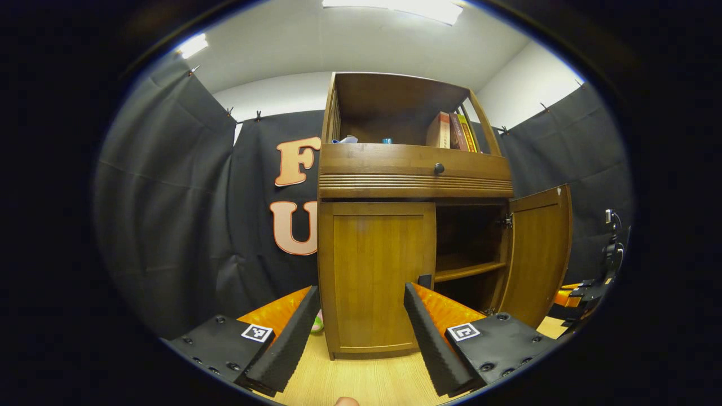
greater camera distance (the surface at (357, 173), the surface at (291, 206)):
The surface at (291, 206)
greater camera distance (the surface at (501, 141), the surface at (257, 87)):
The surface at (257, 87)
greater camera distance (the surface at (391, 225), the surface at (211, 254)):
The surface at (211, 254)
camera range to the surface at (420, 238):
0.42 m
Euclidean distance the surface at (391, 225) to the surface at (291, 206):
0.65 m
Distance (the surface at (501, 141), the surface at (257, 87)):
2.78 m
